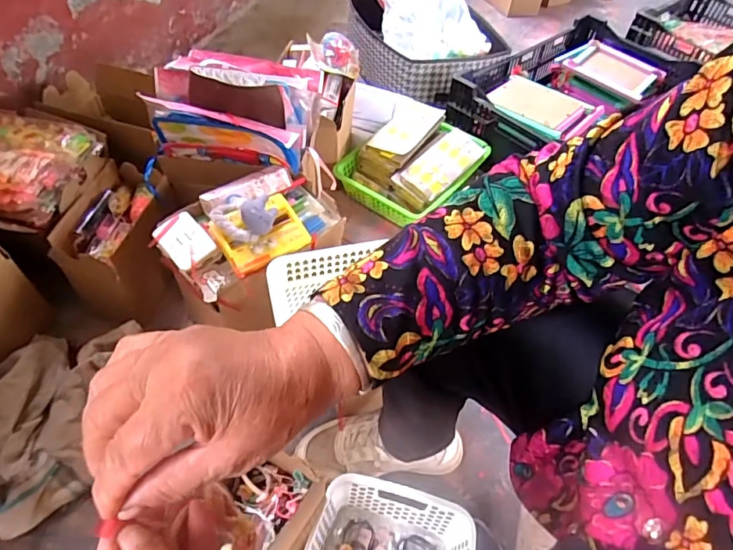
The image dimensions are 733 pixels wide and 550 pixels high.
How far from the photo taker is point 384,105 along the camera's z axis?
4.140 ft

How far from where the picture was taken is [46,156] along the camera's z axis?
764mm

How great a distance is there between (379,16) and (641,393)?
1.371 metres

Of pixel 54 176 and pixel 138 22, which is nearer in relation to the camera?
pixel 54 176

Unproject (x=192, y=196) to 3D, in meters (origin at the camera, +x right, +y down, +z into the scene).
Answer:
(-0.312, -0.142, 0.897)

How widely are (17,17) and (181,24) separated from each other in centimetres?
53.9

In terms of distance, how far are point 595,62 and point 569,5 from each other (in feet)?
2.542

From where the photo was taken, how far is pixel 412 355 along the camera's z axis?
0.964 feet

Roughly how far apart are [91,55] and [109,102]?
0.174m

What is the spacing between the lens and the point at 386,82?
1231 mm

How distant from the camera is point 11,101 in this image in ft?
3.170

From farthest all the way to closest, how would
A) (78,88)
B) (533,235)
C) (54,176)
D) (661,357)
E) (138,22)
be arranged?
(138,22)
(78,88)
(54,176)
(533,235)
(661,357)

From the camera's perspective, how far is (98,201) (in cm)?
85.1

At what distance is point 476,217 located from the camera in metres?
0.317

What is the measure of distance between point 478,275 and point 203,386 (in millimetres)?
171

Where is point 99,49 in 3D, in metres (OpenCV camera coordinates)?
(-0.606, -0.515, 1.130)

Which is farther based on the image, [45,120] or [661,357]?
[45,120]

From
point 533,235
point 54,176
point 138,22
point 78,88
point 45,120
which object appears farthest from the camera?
point 138,22

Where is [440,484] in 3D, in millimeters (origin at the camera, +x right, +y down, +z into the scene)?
(111, 310, 748)

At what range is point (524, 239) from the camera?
1.042 feet

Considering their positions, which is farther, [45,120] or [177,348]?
[45,120]

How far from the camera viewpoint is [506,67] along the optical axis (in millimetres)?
1233

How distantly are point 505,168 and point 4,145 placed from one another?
2.611ft
